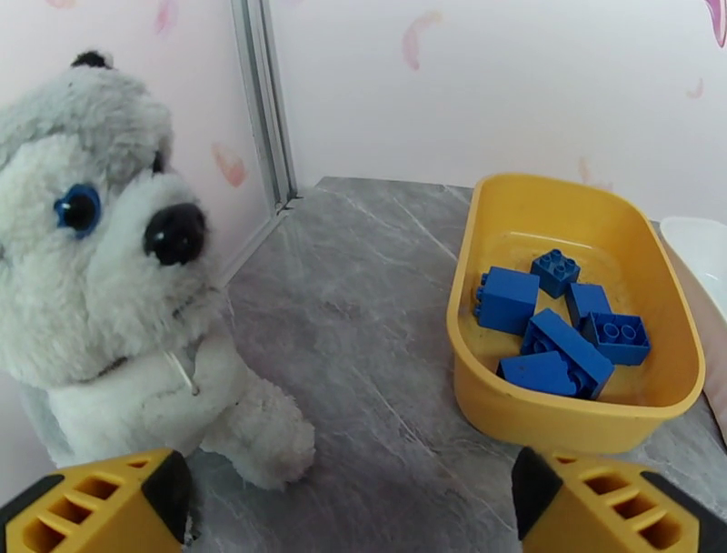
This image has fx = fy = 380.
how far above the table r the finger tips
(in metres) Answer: 0.106 m
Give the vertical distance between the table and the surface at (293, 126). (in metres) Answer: 0.074 m
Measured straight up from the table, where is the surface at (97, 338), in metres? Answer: 0.140 m
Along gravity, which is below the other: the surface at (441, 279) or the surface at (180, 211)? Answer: the surface at (441, 279)
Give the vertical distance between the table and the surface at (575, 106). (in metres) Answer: 0.122 m
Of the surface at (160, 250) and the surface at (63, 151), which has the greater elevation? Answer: the surface at (63, 151)
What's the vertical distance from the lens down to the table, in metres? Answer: 0.200 m
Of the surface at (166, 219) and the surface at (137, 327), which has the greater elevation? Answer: the surface at (166, 219)
